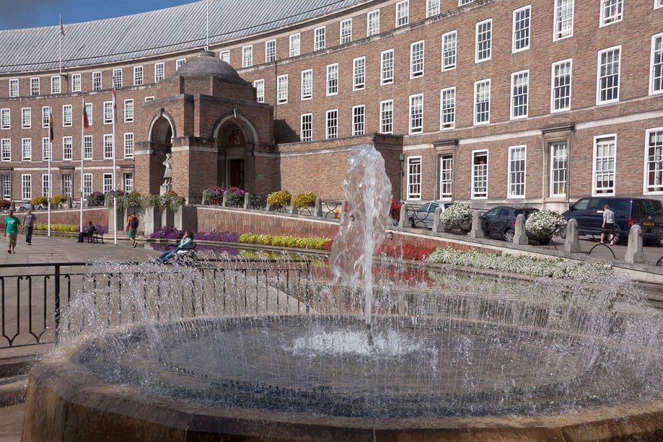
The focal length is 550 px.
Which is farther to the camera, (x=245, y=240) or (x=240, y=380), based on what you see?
(x=245, y=240)

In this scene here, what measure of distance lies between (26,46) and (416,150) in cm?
5566

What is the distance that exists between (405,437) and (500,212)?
22507 mm

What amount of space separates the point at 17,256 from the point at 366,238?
18.9 meters

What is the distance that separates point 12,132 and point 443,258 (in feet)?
197

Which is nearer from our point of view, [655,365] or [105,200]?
[655,365]

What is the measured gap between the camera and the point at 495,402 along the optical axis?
445 cm

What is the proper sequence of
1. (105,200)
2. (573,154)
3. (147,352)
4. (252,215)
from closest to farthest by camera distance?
(147,352), (573,154), (252,215), (105,200)

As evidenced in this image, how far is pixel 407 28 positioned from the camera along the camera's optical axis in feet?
125

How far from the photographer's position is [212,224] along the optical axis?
35.4 m

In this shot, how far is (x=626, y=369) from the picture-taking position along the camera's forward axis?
5707 millimetres

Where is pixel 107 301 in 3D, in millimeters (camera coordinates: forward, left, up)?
(11008, 4444, -1589)

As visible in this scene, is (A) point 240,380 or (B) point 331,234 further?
(B) point 331,234

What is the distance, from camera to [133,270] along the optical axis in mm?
10320

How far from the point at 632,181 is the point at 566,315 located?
49.6ft

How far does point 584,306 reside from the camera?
13.8 metres

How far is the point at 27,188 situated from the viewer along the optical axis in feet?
205

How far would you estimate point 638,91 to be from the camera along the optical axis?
2483 cm

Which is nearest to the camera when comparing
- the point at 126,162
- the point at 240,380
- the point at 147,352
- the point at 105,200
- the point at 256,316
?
the point at 240,380

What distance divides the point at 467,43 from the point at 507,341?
99.4ft

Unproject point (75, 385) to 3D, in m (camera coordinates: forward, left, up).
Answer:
(4.27, 1.98, -1.27)

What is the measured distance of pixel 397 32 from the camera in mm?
38906

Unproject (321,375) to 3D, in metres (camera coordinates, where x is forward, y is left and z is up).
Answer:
(5.33, 0.10, -1.49)
